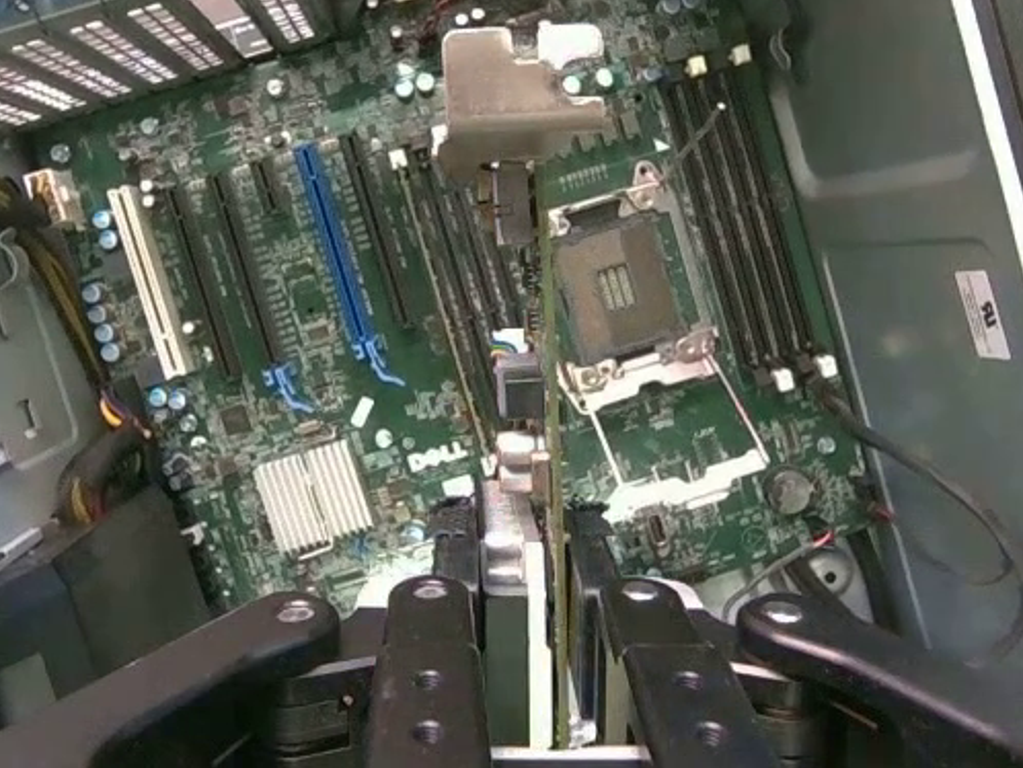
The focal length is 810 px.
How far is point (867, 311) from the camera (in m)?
0.34
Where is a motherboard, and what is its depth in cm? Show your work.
Pixel: (333, 311)
Edge pixels: (142, 393), (791, 197)
Span in the image = √((791 − 142)² + (393 − 197)²) = 678 px
Real span ≈ 30.5 cm
Depth = focal length × real span / span in the image = 810 × 30.5 / 678 = 36.4 cm
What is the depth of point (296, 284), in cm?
36.1
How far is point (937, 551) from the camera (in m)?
0.33
